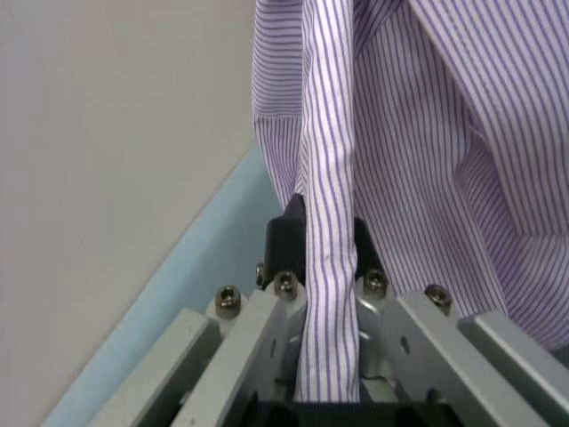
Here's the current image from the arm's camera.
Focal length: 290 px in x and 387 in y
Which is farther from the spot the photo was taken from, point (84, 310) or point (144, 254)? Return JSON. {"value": "point (144, 254)"}
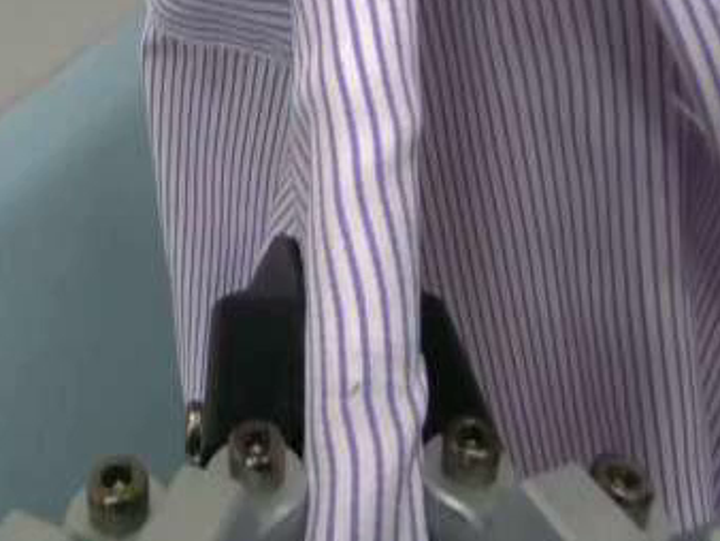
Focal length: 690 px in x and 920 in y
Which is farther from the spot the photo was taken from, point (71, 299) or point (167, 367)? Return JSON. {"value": "point (167, 367)"}
